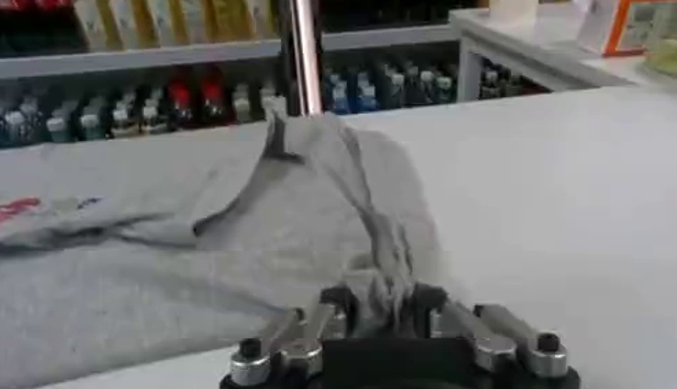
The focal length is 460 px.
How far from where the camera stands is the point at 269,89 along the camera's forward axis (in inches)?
46.06

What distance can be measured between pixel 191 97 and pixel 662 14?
38.66 inches

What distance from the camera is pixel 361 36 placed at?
1104 millimetres

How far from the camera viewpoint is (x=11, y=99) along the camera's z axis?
111.0cm

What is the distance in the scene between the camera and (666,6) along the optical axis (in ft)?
1.810

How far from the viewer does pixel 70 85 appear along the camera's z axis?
1130 millimetres

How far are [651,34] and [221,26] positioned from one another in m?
0.870

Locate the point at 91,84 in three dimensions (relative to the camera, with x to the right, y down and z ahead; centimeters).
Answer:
(-59.2, -26.4, 113.7)

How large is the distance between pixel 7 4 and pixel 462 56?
969 millimetres

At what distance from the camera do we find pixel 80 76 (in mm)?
1119

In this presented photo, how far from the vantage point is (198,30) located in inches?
41.97

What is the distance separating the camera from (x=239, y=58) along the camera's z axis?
3.601ft

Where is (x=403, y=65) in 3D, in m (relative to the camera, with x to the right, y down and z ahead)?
(0.174, -0.344, 1.204)

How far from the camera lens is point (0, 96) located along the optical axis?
110.3 cm

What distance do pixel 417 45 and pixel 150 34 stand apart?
2.128 feet

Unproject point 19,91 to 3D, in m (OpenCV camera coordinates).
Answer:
(-0.739, -0.240, 1.113)

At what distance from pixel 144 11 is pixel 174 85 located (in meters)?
0.171

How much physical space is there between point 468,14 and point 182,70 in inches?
27.13
